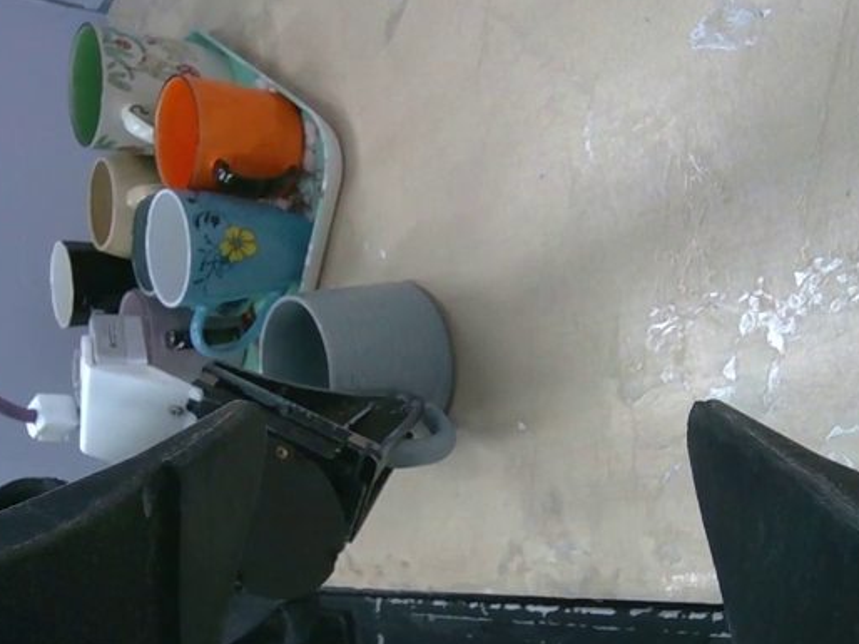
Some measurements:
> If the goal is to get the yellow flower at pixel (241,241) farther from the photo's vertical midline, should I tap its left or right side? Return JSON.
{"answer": "right"}
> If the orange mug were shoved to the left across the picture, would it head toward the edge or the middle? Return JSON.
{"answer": "the edge"}
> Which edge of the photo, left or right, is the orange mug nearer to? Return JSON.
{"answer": "left"}
